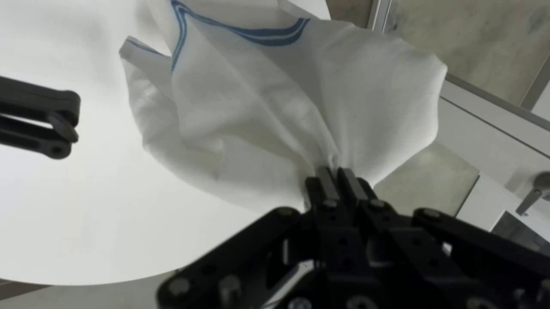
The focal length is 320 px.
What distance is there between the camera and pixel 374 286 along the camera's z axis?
77 mm

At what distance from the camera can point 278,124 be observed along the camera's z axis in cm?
17.7

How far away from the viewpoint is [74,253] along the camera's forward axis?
717 millimetres

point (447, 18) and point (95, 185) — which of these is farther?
point (447, 18)

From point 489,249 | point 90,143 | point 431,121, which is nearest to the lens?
point 489,249

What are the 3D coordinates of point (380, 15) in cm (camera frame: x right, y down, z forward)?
(43.0, -58.2, 130.5)

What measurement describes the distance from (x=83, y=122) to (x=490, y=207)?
2.832m

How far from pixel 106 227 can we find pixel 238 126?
0.662 metres

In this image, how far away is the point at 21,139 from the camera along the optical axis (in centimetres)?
31.0

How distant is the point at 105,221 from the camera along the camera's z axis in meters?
0.699

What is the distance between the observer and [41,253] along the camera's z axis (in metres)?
0.684

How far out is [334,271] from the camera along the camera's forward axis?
85 millimetres

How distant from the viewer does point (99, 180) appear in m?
0.640

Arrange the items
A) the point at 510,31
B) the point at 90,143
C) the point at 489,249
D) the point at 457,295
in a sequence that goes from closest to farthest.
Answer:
1. the point at 457,295
2. the point at 489,249
3. the point at 90,143
4. the point at 510,31

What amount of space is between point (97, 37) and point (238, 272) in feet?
1.766

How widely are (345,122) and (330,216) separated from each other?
7.1cm

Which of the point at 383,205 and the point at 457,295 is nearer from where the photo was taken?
the point at 457,295

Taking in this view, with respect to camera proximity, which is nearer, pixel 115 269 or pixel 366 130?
pixel 366 130

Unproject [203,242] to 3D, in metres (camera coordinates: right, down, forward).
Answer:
(-0.199, 0.236, 0.858)

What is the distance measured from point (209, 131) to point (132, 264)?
30.01 inches

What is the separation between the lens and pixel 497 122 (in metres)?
1.233

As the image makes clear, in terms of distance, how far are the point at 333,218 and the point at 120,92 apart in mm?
548

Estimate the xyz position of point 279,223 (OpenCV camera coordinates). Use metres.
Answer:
(0.001, 0.025, 0.113)
